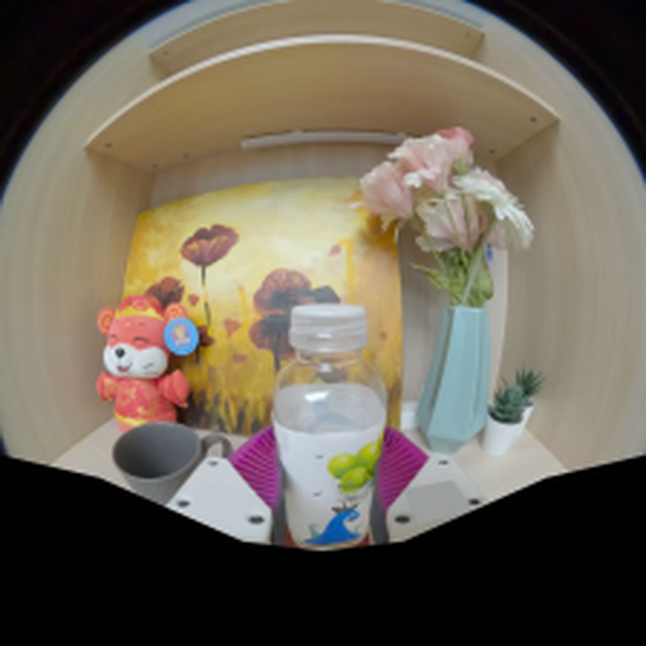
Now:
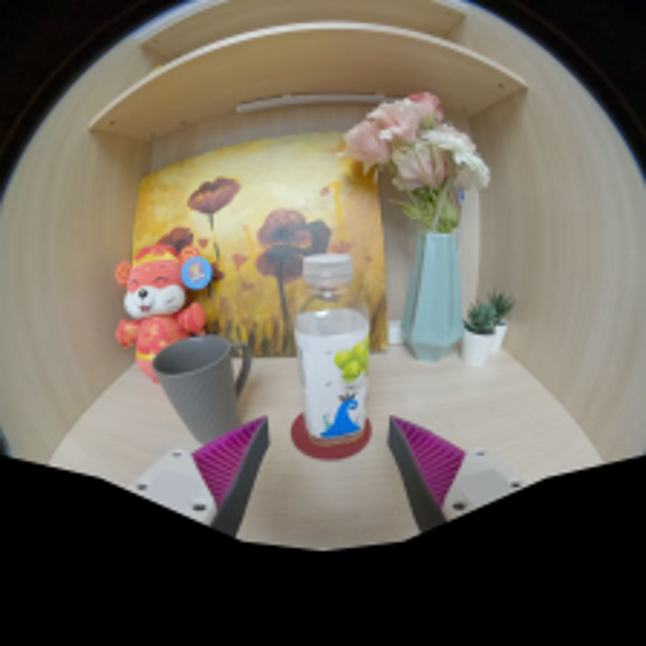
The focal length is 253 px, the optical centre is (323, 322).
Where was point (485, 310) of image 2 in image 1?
[514, 395]
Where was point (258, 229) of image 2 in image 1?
[254, 291]
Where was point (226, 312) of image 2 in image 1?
[214, 384]
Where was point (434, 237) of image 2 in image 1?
[463, 313]
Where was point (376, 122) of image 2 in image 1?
[399, 164]
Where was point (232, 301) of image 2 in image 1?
[221, 372]
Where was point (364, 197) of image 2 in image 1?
[382, 259]
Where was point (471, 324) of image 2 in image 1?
[496, 410]
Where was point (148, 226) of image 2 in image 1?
[139, 270]
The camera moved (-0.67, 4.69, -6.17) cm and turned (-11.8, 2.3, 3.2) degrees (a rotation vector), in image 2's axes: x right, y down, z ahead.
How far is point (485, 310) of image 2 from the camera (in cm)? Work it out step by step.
Same point in image 1: (514, 395)
Lens distortion: too large to triangulate
Estimated depth ≈ 33.9 cm
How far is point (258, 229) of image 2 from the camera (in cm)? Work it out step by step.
Same point in image 1: (254, 291)
Lens distortion: too large to triangulate
Estimated depth ≈ 38.9 cm
